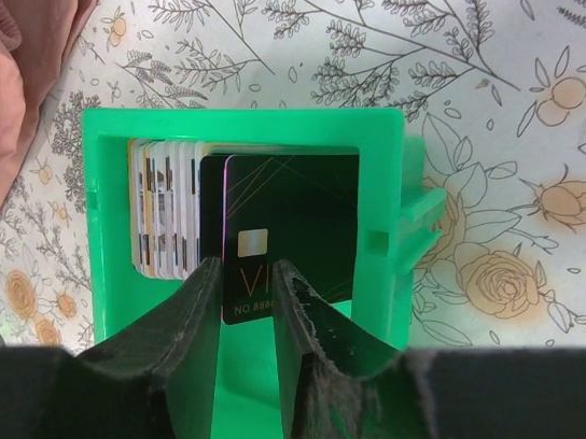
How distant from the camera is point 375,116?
12.0cm

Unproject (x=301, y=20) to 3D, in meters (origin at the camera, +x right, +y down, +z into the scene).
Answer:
(0.003, -0.088, 0.205)

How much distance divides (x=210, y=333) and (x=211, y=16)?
17.2 centimetres

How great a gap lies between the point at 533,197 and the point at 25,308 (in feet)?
1.13

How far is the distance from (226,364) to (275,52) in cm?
16.5

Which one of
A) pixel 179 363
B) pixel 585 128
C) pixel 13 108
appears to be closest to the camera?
pixel 179 363

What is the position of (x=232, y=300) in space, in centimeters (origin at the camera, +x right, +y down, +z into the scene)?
(-1.9, 2.6, 14.6)

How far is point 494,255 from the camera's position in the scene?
0.19 meters

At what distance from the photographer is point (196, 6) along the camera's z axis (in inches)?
8.93

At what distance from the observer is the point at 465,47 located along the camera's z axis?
17.9 centimetres

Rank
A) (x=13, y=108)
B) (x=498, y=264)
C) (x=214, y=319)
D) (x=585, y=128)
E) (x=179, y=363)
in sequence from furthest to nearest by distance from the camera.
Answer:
(x=13, y=108) → (x=498, y=264) → (x=585, y=128) → (x=214, y=319) → (x=179, y=363)

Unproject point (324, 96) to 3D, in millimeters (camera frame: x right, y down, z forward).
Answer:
(13, -54, 206)

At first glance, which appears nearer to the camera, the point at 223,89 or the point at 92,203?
the point at 92,203

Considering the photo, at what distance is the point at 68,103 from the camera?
28.0 centimetres

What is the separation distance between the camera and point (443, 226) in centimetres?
19.4

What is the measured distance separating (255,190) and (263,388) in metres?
0.14

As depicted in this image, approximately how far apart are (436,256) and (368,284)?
7.7 centimetres

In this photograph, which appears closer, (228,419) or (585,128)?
(585,128)

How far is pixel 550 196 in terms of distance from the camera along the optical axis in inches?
6.92

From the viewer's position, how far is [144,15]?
24.2 cm

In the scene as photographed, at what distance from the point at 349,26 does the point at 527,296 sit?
128 mm

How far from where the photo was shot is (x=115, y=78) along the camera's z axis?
25.9 cm
